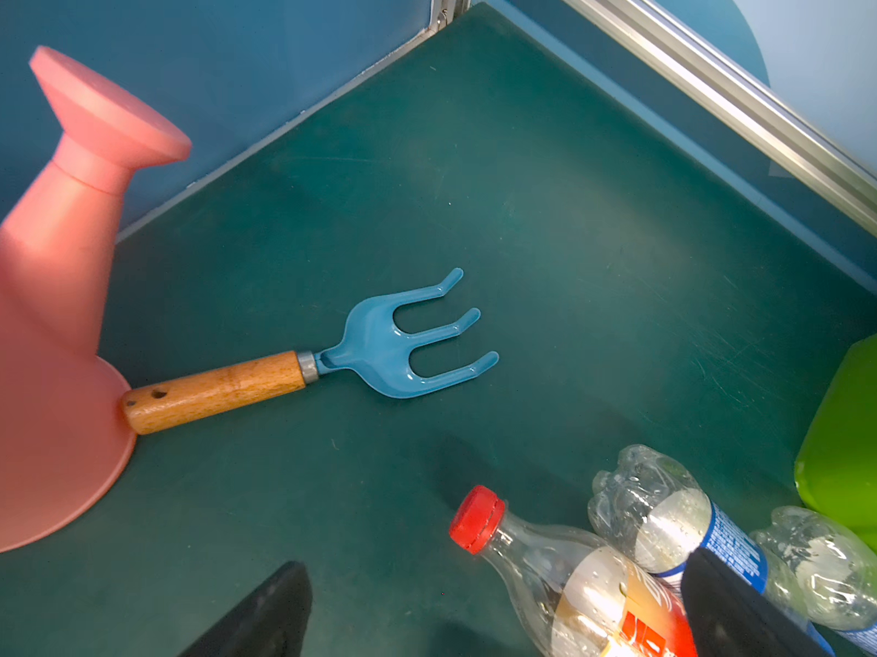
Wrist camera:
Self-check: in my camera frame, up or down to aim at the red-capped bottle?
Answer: down
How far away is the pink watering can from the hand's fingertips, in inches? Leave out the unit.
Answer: 7.2
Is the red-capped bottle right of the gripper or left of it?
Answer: right
